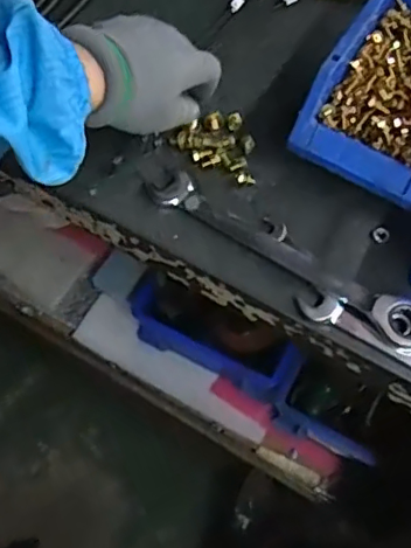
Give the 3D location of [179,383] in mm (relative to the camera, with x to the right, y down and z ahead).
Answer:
(-34, 140, 873)

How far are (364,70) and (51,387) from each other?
85.4cm

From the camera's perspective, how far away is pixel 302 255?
1.603 ft

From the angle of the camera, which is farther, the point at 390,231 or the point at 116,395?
the point at 116,395

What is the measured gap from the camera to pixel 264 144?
21.62 inches

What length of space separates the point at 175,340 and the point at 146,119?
494 millimetres

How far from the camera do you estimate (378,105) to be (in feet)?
1.66

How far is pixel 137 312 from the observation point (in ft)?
2.77

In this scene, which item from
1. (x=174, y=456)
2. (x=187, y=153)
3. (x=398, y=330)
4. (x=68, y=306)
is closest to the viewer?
(x=398, y=330)

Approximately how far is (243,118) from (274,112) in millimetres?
34

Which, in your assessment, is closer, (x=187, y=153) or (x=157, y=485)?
(x=187, y=153)

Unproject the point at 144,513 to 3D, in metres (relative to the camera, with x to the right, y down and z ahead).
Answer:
(-0.101, 0.389, 1.134)

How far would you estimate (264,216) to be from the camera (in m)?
0.51

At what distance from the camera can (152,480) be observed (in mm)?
1138

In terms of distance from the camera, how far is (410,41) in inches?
21.26

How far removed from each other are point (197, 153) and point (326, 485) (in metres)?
0.48

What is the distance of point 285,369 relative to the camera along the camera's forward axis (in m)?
0.79

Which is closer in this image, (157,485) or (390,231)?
(390,231)

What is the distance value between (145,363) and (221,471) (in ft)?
1.02

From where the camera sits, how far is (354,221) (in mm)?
517

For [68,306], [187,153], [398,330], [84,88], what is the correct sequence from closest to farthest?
1. [84,88]
2. [398,330]
3. [187,153]
4. [68,306]

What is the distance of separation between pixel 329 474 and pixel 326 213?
16.76 inches

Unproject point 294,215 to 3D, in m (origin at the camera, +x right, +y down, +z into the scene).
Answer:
(0.070, -0.046, 0.518)
